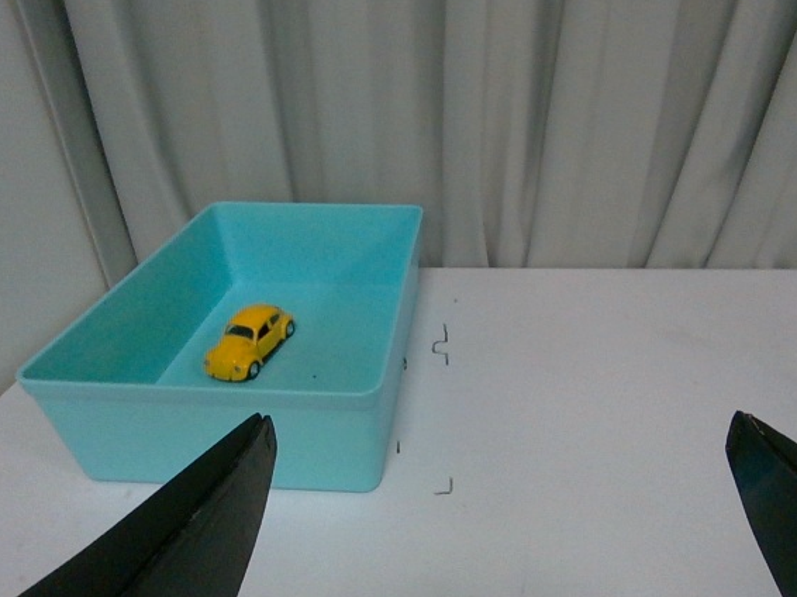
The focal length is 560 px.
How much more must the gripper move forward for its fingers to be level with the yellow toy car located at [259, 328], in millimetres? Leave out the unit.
352

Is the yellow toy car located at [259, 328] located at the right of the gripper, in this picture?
No

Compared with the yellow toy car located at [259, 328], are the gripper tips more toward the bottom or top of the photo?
Bottom

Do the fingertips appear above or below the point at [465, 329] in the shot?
Below

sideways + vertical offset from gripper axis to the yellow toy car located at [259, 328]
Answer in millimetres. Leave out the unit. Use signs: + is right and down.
(-173, 207)

